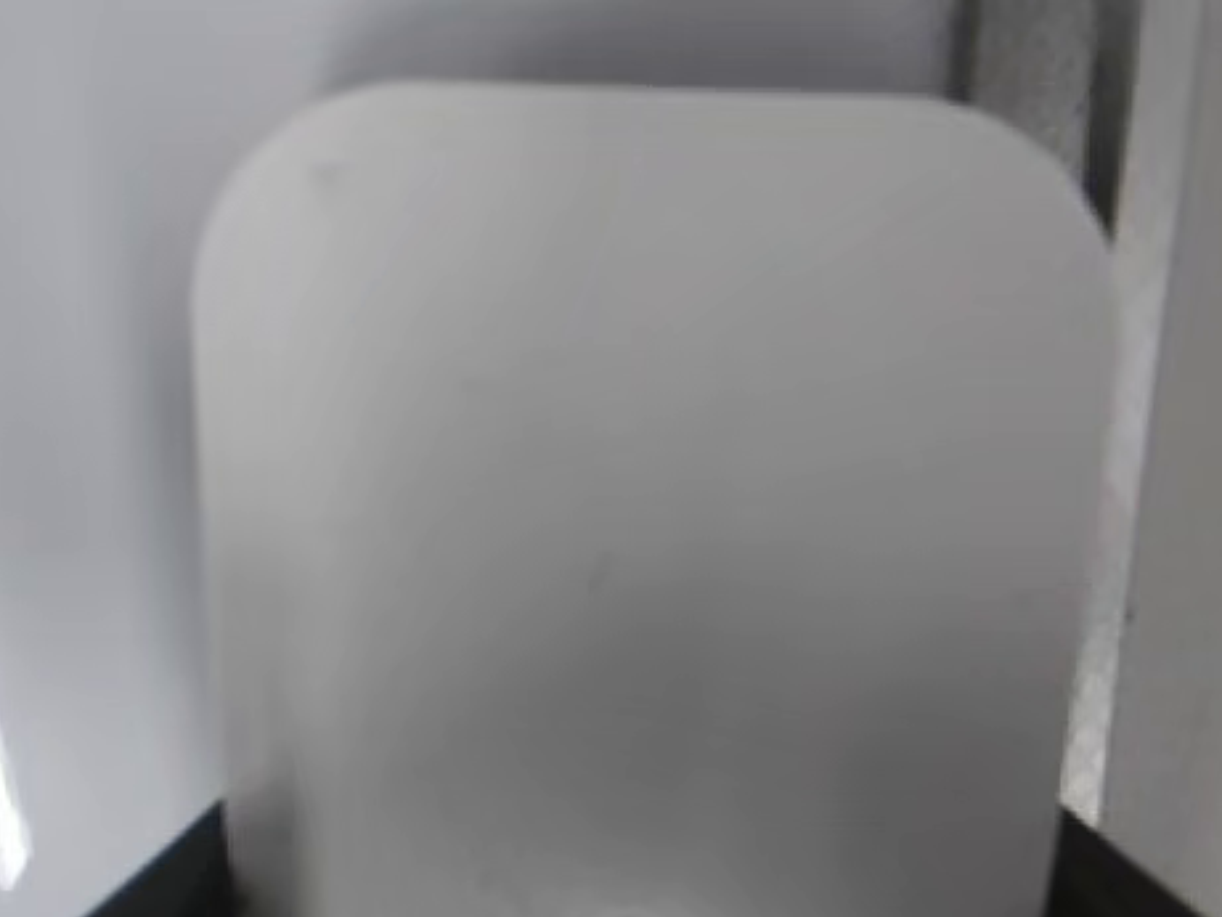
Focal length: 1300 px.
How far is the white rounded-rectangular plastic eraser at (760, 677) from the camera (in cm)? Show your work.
Actual span ≈ 5.9 cm
Endpoints: (218, 677), (1072, 677)
Apparent span = 1072 - 218 = 854 px
Distance = focal length * actual span / apparent span = 1300 * 5.9 / 854 = 9.0 cm
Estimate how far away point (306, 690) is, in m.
0.091
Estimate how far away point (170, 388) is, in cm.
12.0
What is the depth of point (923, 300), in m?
0.082
